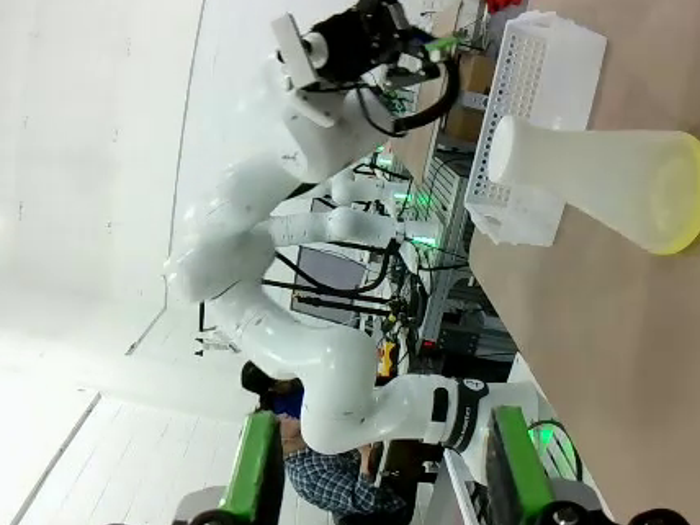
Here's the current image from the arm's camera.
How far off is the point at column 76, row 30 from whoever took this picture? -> Close to 3.974 m.
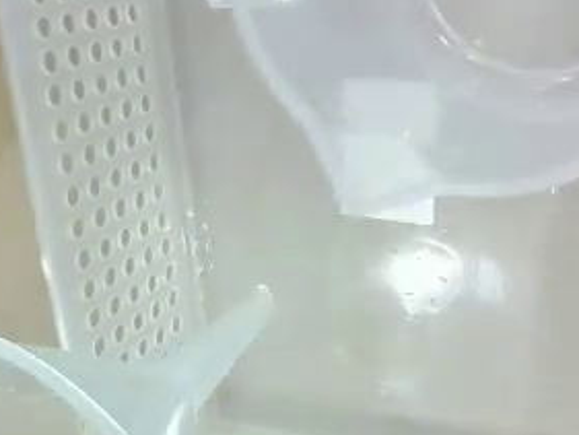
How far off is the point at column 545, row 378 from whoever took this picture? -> Close to 0.276 m.
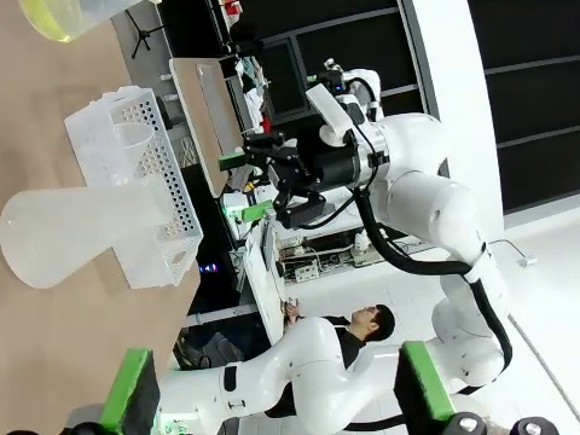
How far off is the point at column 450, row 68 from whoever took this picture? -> Close to 4.055 m.
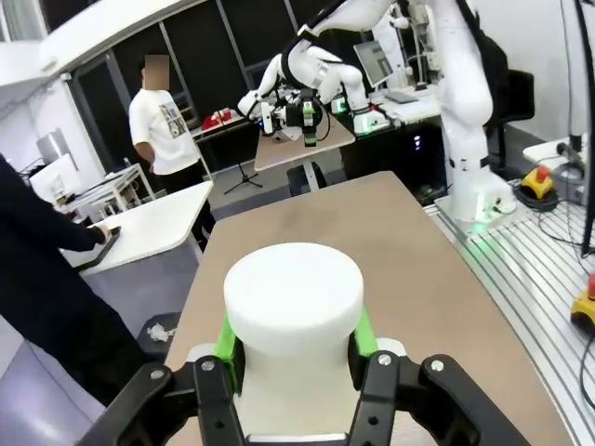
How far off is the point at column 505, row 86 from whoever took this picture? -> Close to 1.992 m.
